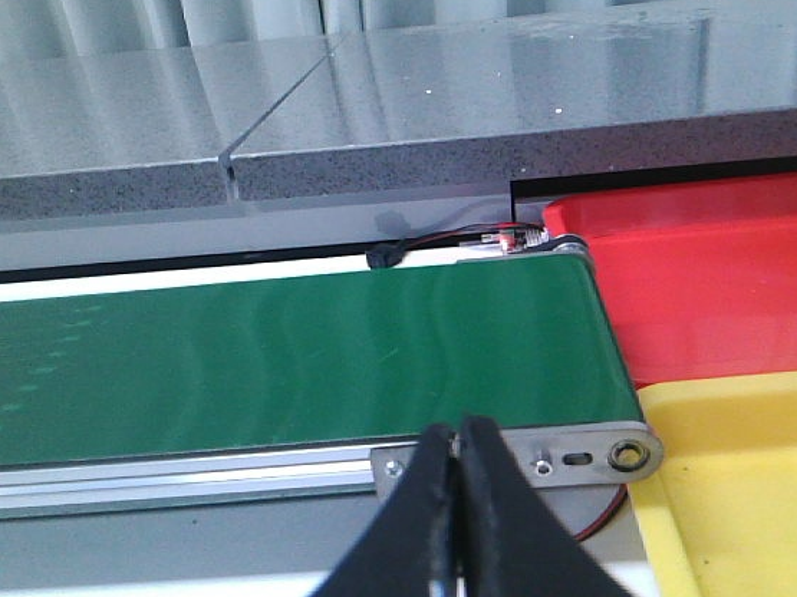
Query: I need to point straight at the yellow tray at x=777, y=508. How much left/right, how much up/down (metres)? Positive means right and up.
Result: (0.141, -0.135)
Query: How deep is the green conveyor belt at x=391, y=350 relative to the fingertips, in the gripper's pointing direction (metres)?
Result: 0.210
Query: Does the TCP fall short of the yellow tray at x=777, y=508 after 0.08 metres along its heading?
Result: yes
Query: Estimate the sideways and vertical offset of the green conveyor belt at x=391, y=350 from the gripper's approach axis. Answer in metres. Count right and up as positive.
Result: (-0.034, -0.080)
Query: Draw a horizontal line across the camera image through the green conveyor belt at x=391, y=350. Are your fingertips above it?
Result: no
